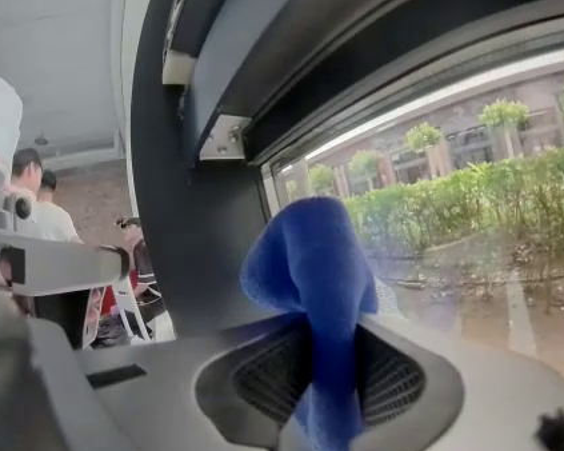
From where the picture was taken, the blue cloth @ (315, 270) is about 0.095 m away.
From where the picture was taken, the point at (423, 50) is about 0.047 m away.
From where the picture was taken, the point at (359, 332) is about 0.081 m away.
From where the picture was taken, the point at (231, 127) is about 0.175 m away.
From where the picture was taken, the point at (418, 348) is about 0.057 m away.
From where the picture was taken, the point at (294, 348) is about 0.085 m away.
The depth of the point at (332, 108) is 0.098 m.
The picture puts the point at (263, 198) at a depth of 0.211 m.
